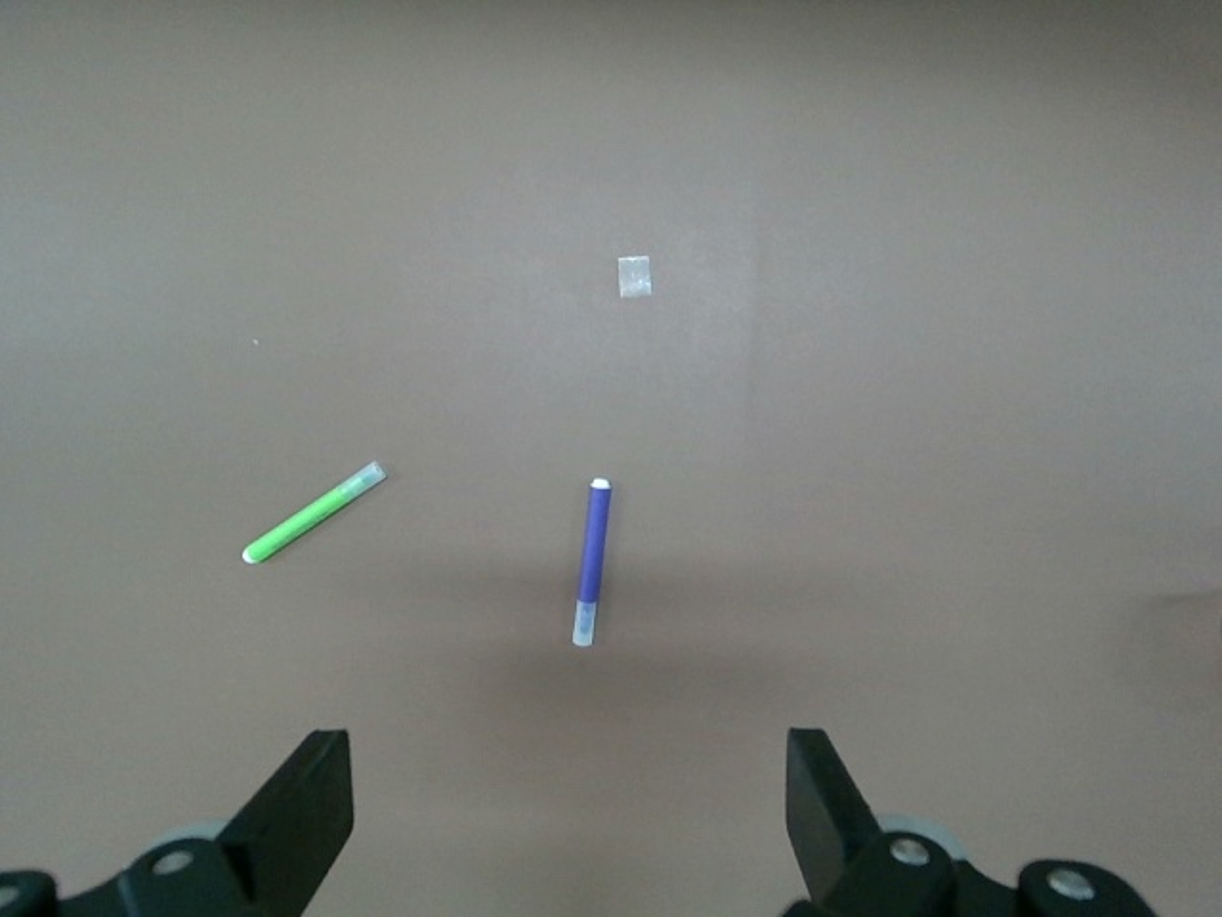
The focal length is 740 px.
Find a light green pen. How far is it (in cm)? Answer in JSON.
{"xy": [333, 501], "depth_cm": 58.4}
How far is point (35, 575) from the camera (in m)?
0.609
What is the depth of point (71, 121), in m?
0.577
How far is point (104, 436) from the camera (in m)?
0.597
